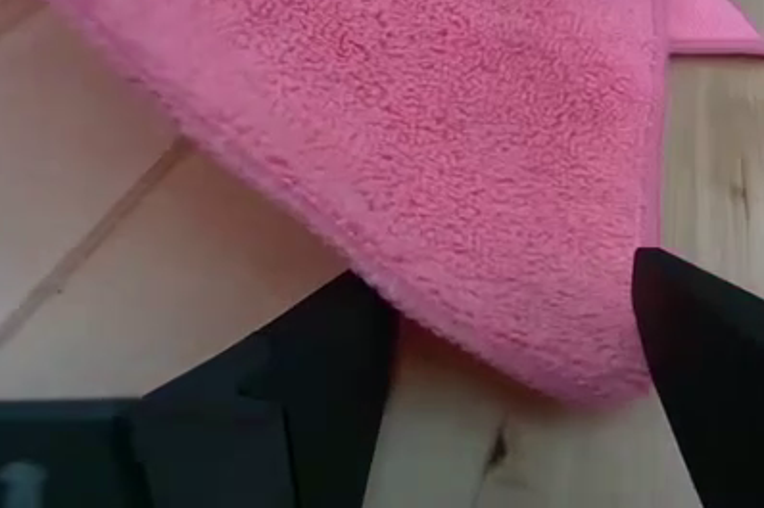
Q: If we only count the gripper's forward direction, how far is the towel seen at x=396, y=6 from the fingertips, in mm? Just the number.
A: 45
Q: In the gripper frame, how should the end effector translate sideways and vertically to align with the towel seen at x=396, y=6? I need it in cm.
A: 2.3 left; 4.2 up
